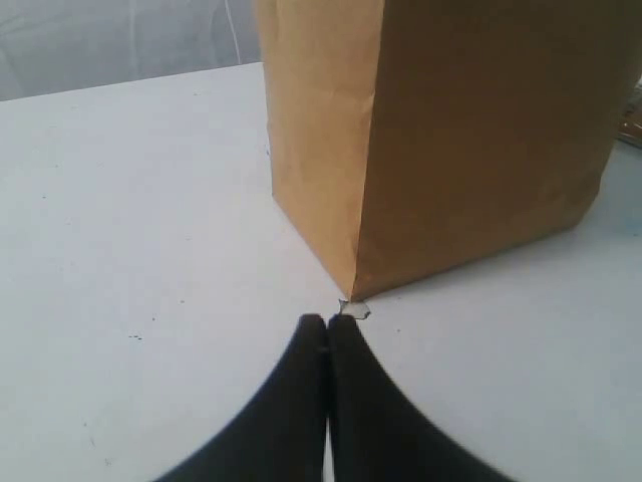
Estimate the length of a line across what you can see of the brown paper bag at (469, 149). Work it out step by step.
Actual size ~ 22.9 cm
Endpoints: (271, 149), (610, 149)
Size in the image = 610 - 271 = 339 px
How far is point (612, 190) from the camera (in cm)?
41.7
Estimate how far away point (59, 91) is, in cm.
71.1
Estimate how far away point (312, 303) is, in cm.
32.7
